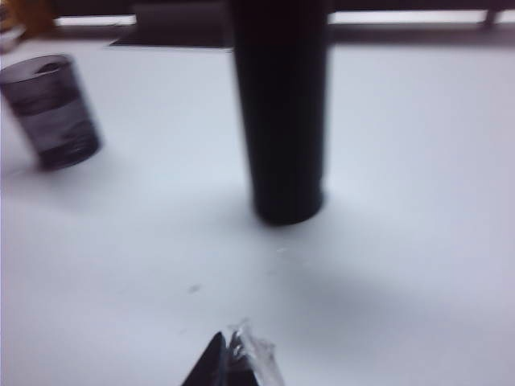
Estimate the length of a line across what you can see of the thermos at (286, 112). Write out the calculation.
Actual span: about 5.5 cm
Endpoints: (241, 112), (324, 112)
Apparent span = 324 - 241 = 83 px
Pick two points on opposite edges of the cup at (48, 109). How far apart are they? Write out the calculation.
Actual span: about 12.4 cm
Endpoints: (29, 58), (69, 166)
Apparent span = sqrt((69 - 29)^2 + (166 - 58)^2) = 115 px
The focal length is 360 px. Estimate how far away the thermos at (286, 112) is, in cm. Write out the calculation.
Distance from the camera = focal length * actual span / apparent span = 360 * 5.5 / 83 = 23.9 cm
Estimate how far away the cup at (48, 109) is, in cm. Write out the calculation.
Distance from the camera = focal length * actual span / apparent span = 360 * 12.4 / 115 = 38.8 cm
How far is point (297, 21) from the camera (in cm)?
19.8
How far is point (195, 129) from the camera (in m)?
0.429
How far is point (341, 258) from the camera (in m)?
0.260
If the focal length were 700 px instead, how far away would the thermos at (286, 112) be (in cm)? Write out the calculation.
Distance from the camera = focal length * actual span / apparent span = 700 * 5.5 / 83 = 46.4 cm
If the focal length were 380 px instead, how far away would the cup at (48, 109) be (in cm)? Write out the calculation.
Distance from the camera = focal length * actual span / apparent span = 380 * 12.4 / 115 = 41.0 cm
